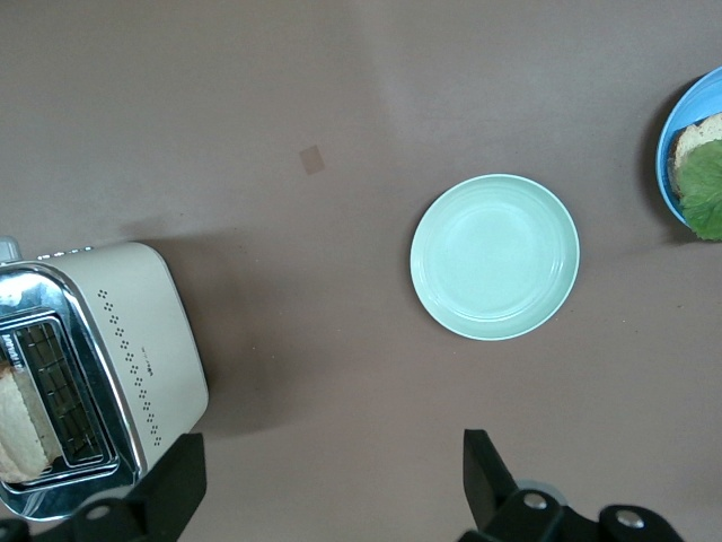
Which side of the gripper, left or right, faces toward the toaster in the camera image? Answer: left
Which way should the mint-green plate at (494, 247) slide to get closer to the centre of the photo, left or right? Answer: left
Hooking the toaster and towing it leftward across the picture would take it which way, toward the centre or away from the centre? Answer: away from the centre
